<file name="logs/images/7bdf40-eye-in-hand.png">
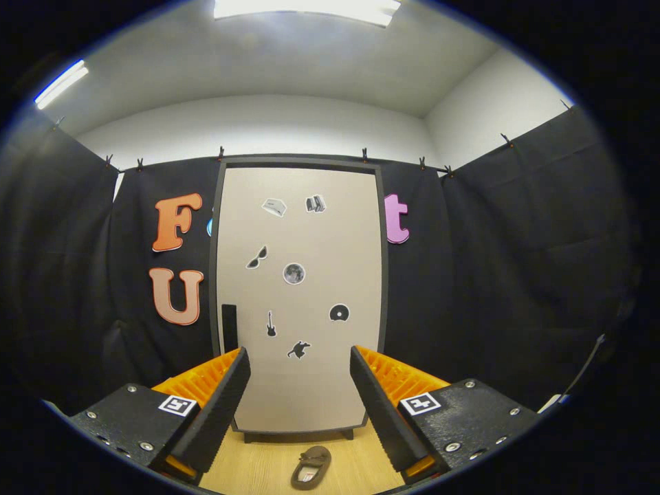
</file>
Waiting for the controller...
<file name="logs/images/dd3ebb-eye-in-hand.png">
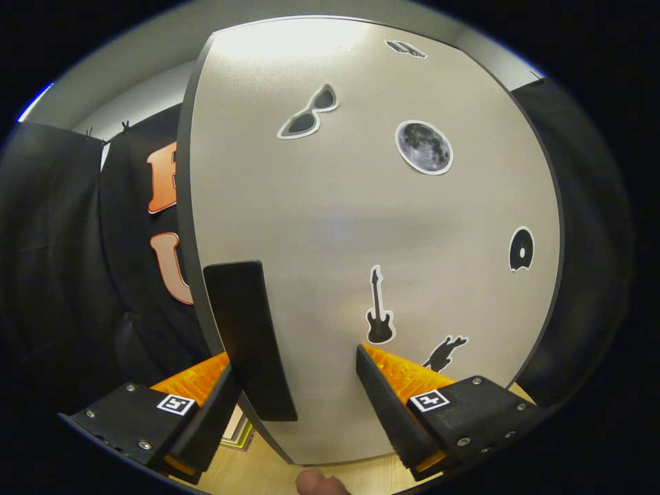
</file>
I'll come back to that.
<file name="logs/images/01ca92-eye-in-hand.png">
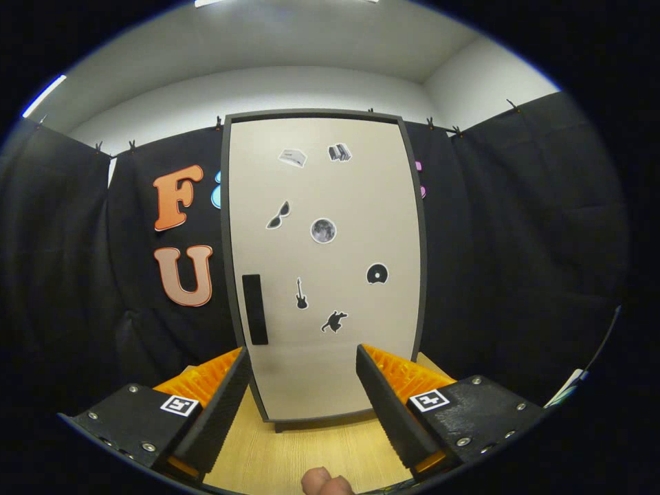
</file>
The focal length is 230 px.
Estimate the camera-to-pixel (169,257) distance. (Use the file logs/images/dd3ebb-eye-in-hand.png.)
About 67.3 cm
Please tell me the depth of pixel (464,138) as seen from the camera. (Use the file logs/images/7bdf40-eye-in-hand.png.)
About 122.8 cm
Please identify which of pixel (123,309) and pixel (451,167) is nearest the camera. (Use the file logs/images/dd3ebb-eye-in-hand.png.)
Pixel (451,167)
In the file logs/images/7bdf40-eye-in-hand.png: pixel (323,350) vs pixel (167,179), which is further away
Pixel (167,179)
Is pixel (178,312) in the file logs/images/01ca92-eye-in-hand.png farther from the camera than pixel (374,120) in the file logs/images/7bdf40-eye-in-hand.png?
No
